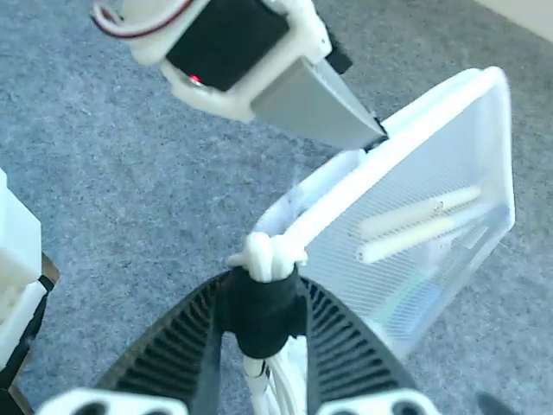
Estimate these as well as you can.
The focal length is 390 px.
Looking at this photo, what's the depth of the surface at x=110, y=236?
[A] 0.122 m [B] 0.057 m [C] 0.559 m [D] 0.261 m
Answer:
[D]
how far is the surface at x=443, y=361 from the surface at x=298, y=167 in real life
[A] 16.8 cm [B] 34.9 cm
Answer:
[A]
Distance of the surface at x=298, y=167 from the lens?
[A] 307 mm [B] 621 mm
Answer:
[A]
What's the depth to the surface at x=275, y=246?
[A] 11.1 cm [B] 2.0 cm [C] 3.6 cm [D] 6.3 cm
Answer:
[A]
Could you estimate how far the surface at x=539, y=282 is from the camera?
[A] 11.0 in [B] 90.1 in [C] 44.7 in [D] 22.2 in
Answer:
[A]
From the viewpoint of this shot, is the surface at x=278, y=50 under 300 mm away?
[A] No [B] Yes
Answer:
[B]
